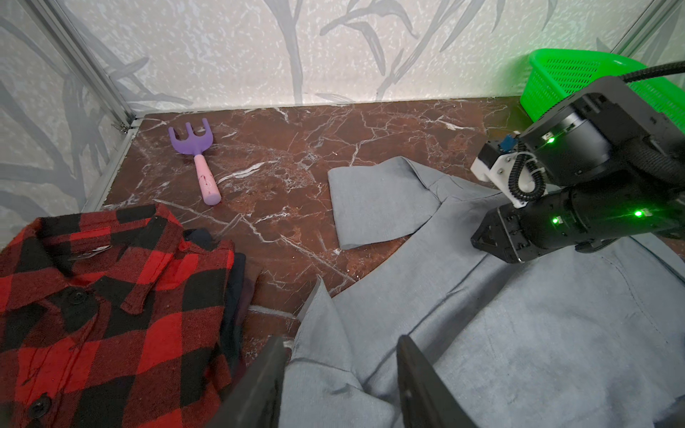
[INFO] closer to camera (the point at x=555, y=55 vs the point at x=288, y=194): point at x=288, y=194
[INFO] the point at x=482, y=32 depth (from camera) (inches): 21.2
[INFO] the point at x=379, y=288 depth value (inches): 13.2
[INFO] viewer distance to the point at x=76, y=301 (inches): 9.1
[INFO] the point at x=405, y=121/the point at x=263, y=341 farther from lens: point at x=405, y=121
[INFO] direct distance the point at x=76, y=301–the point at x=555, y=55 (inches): 36.4
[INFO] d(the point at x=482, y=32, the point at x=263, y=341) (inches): 28.0
